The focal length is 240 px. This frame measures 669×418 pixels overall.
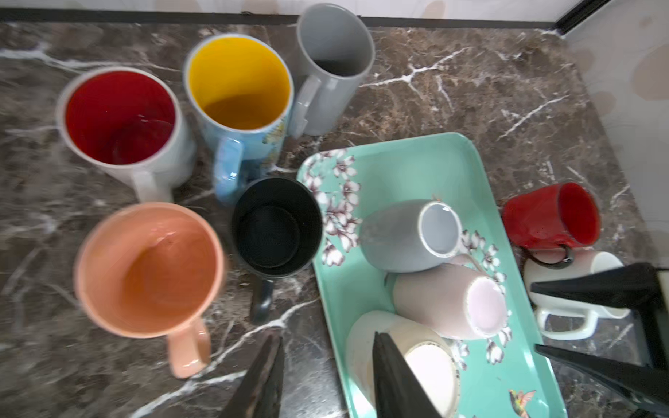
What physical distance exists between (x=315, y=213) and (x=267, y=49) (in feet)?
0.454

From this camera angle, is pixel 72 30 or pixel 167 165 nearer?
pixel 167 165

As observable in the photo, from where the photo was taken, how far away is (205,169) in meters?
0.281

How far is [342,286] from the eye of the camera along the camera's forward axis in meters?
0.303

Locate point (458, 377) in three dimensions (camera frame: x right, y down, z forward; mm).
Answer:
(112, 143, 226)

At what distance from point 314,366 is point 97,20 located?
0.452 m

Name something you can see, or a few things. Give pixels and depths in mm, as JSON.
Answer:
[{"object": "red mug", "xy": [549, 216], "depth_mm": 344}, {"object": "orange mug", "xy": [148, 268], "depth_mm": 239}]

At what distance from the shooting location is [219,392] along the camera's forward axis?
24.7 centimetres

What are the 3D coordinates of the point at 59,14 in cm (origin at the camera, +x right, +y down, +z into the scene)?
(-32.2, -21.3, 27.5)

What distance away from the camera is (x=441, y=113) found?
420 millimetres

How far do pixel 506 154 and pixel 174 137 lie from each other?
51.5cm

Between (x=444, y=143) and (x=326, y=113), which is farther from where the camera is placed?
(x=444, y=143)

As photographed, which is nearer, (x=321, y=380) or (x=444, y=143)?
(x=321, y=380)

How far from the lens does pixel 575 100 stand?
21.95 inches

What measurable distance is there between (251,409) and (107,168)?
212mm

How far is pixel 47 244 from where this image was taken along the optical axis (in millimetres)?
224

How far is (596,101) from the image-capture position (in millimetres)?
630

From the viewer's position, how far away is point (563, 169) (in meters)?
0.495
